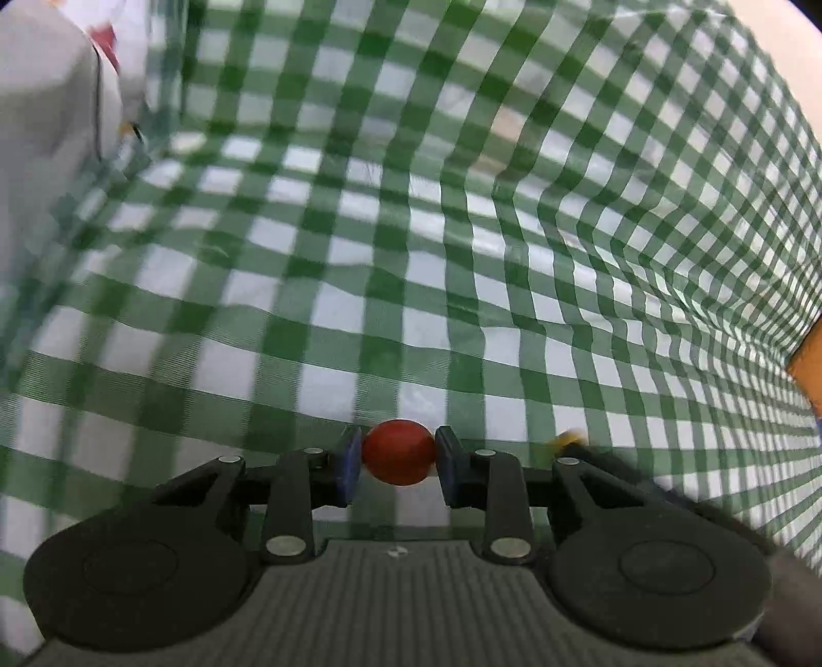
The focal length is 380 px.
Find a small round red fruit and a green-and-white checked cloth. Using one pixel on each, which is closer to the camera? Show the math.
Small round red fruit: pixel (398, 452), depth ≈ 13.5 cm
Green-and-white checked cloth: pixel (411, 231), depth ≈ 31.4 cm
Depths: 13.5 < 31.4
Answer: small round red fruit
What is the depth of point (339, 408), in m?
0.217
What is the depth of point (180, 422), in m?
0.173
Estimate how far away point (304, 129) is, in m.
0.321
